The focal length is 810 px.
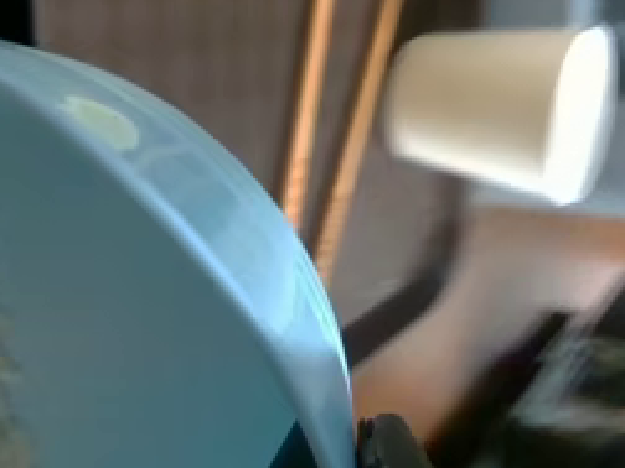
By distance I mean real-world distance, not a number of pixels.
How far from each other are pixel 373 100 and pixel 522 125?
0.068 m

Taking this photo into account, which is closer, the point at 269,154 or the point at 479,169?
the point at 269,154

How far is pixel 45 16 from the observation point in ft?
0.670

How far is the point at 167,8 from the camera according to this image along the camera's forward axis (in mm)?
240

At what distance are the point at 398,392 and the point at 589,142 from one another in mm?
168

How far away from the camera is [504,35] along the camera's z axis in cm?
33.7

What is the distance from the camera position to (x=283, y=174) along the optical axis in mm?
307

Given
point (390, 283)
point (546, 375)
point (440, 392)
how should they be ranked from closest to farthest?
point (390, 283) < point (440, 392) < point (546, 375)

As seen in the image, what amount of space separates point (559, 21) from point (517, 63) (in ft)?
0.344

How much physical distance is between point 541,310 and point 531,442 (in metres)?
0.150

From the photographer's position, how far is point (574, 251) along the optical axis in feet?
2.291

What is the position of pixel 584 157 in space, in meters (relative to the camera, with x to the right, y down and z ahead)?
(0.123, -0.035, 0.358)

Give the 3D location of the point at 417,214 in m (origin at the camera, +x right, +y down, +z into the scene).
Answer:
(0.054, -0.011, 0.415)

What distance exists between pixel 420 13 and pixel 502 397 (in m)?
0.305

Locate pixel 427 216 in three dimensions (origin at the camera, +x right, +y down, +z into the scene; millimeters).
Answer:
(61, -10, 424)

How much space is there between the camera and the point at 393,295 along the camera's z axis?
408mm

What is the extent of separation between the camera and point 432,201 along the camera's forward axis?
42.6 cm

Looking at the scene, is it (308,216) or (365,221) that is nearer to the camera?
(308,216)

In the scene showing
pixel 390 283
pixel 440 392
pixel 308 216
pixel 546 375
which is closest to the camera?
pixel 308 216

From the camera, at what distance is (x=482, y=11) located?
16.69 inches

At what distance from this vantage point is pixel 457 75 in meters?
0.337

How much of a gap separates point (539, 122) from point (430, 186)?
0.111 meters
